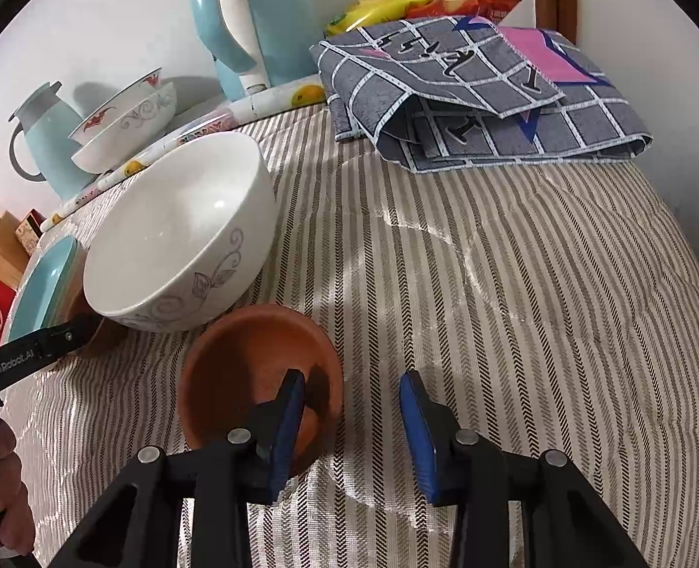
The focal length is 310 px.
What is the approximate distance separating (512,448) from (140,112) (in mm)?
482

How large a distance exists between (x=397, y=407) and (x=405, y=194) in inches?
4.92

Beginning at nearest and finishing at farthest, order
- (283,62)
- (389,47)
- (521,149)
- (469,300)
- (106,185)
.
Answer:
1. (469,300)
2. (521,149)
3. (389,47)
4. (283,62)
5. (106,185)

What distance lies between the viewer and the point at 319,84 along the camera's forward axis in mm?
258

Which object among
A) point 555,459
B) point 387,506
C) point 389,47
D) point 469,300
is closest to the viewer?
point 555,459

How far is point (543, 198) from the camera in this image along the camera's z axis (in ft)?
0.53

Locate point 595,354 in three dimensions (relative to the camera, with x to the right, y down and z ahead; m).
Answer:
(0.117, 0.032, 0.108)

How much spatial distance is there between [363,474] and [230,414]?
6.3 cm

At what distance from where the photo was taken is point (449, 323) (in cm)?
13.4

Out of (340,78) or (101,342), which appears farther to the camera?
(340,78)

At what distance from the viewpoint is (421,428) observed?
0.267 ft

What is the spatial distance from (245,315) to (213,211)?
3.67 inches

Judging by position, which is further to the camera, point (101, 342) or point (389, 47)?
point (389, 47)

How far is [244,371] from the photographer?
127 mm

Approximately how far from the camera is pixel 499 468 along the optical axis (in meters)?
0.06

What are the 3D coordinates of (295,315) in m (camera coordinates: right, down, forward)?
(-0.021, 0.012, 0.117)

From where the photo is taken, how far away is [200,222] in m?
0.18

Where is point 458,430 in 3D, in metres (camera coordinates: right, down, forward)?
(0.032, 0.042, 0.078)

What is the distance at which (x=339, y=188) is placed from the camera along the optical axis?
198 mm

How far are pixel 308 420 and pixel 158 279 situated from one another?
0.432 feet

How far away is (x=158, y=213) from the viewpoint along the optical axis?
0.568 ft

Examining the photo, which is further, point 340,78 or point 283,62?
point 283,62

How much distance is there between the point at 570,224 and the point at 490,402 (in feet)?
0.40
